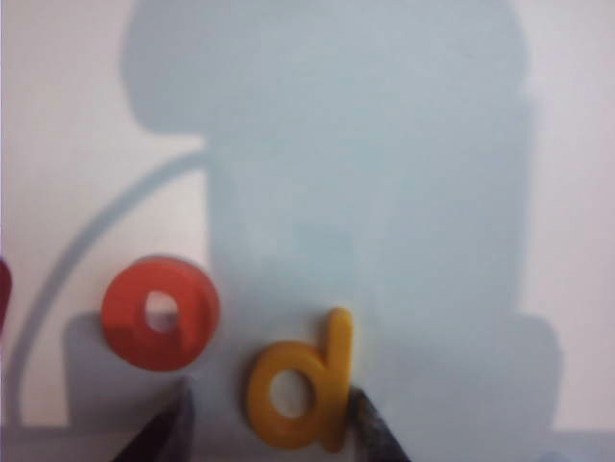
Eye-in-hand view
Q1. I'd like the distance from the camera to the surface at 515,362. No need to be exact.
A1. around 101 millimeters

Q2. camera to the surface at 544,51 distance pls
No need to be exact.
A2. around 89 millimeters

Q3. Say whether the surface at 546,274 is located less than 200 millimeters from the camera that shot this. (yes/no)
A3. yes

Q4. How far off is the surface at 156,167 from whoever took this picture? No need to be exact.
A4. around 93 millimeters

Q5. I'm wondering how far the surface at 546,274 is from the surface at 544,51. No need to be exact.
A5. around 47 millimeters

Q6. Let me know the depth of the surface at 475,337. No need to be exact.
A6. around 100 millimeters

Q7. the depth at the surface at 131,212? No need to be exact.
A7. around 95 millimeters

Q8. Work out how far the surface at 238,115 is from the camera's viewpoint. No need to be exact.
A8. around 91 millimeters

